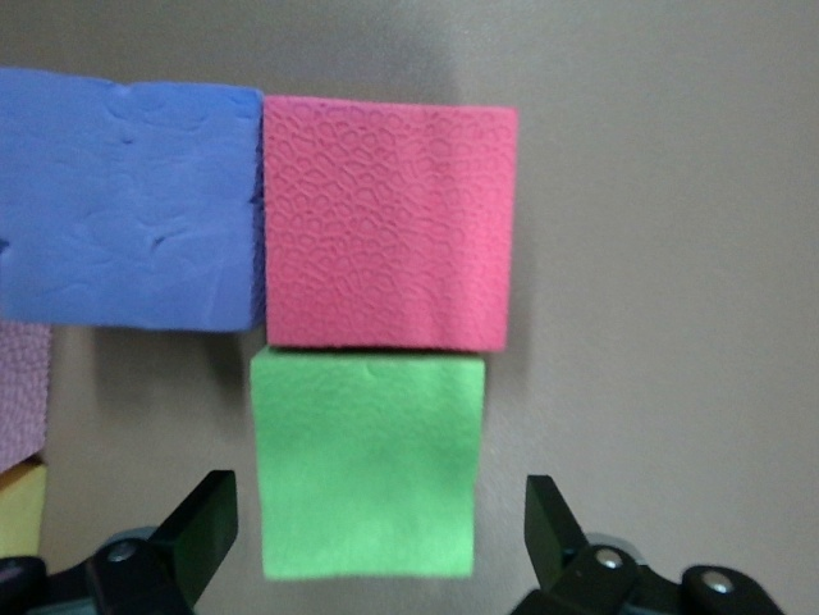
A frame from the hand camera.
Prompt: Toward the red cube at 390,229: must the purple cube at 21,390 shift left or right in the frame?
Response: right

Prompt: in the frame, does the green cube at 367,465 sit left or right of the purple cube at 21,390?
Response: right

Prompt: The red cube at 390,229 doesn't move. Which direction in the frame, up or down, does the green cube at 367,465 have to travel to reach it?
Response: up

